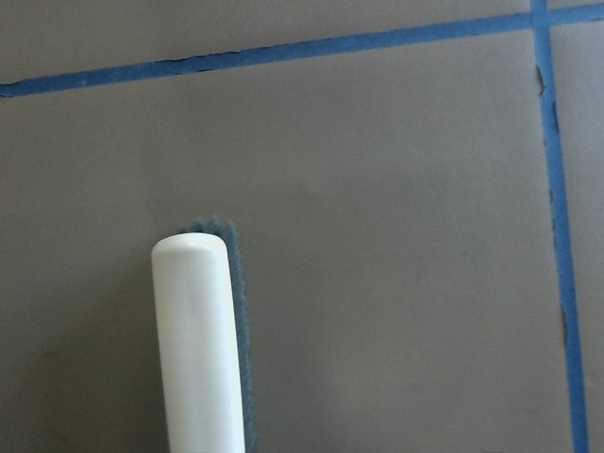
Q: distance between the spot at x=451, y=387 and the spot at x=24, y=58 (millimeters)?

About 344 mm.

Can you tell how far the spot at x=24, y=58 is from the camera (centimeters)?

About 27.5 cm.

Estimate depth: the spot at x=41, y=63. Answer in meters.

About 0.275 m.

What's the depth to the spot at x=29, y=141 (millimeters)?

About 277 mm.

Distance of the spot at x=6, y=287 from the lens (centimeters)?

About 28.1 cm.

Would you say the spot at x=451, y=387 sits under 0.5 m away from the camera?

Yes.

